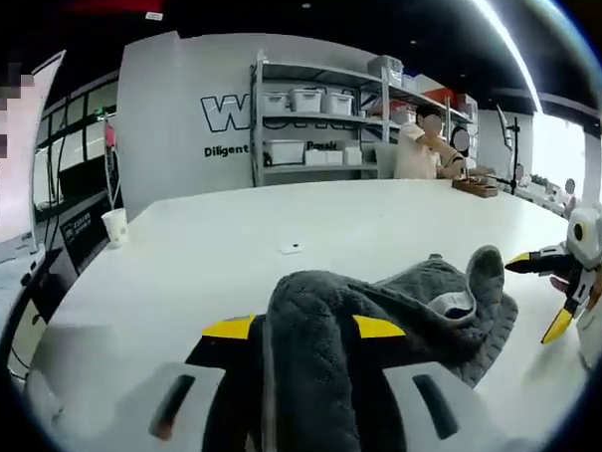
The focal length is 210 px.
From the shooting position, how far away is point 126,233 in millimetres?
321

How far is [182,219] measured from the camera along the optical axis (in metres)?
0.42

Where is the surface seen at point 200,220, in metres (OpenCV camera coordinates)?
(-0.223, -0.013, 0.431)

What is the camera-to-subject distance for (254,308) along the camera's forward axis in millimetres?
236

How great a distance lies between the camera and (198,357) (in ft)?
0.21

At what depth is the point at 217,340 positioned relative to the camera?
77 mm

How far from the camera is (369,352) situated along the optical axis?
0.227 feet

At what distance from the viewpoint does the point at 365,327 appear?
0.293 feet

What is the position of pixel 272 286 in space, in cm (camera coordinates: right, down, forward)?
(-4.0, 8.3, 28.0)

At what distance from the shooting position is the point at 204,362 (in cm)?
6.0

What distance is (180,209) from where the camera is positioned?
18.56 inches

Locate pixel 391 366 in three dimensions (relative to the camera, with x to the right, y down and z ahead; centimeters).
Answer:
(3.2, 5.0, 5.7)
